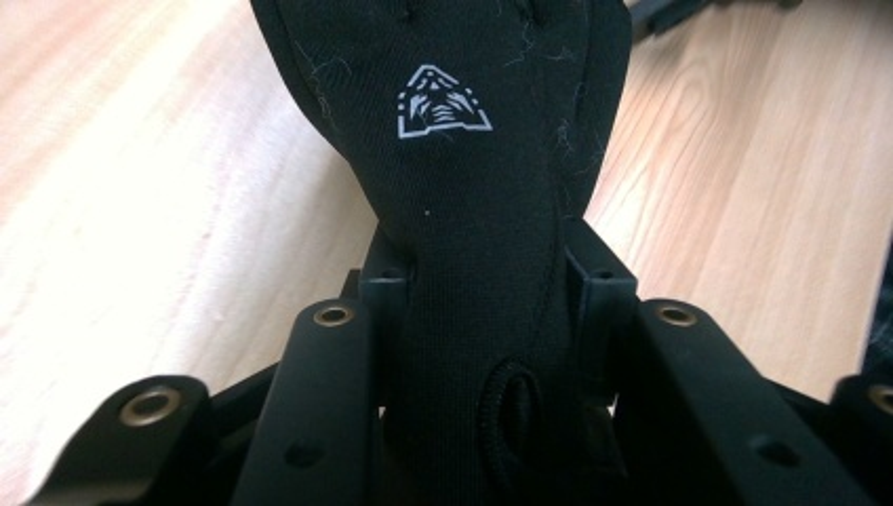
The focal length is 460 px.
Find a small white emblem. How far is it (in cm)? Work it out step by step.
Location: (439, 106)
Edge pixels: (400, 103), (473, 96)
Span in the image = √((473 − 400)² + (103 − 96)²) = 73 px
True span ≈ 1.5 cm
Distance from the camera = focal length × true span / span in the image = 460 × 1.5 / 73 = 9.5 cm
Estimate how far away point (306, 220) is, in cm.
16.4
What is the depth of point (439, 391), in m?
0.079
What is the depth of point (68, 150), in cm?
15.4
